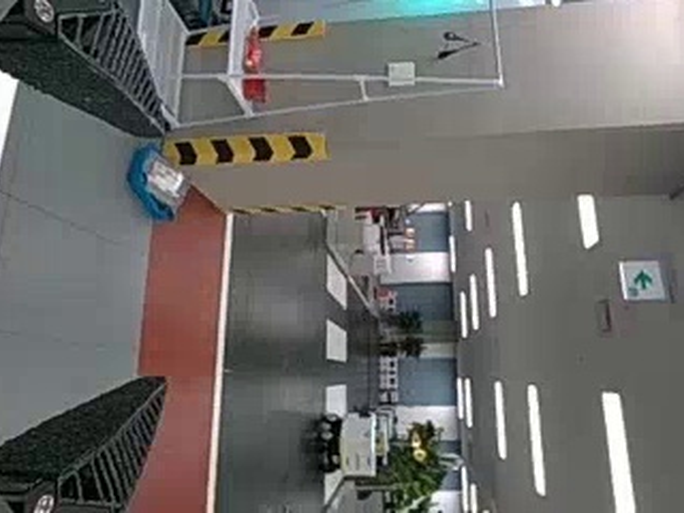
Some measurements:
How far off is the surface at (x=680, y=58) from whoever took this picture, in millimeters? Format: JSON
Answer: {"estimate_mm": 1985}
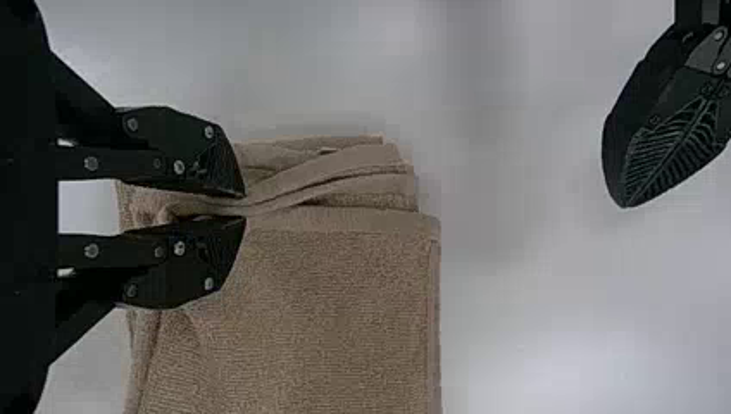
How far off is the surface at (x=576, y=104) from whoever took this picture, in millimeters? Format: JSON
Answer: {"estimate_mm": 322}
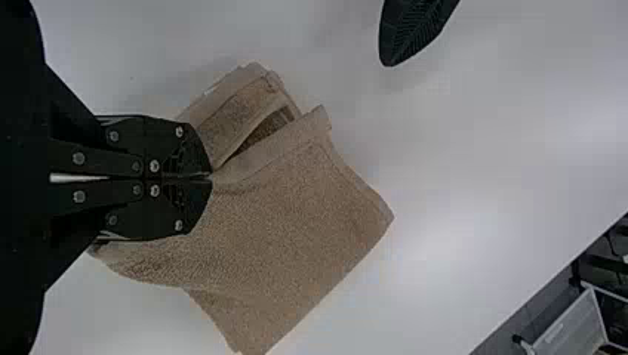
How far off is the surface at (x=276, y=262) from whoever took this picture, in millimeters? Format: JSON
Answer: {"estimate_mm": 296}
